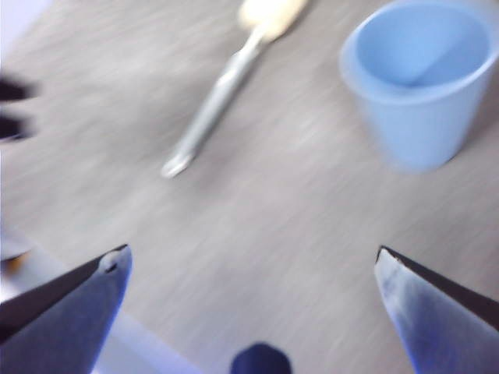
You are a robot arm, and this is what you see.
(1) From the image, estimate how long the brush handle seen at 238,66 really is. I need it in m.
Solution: I'd put the brush handle seen at 238,66 at 0.19 m.
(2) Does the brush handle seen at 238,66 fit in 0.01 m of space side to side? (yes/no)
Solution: No.
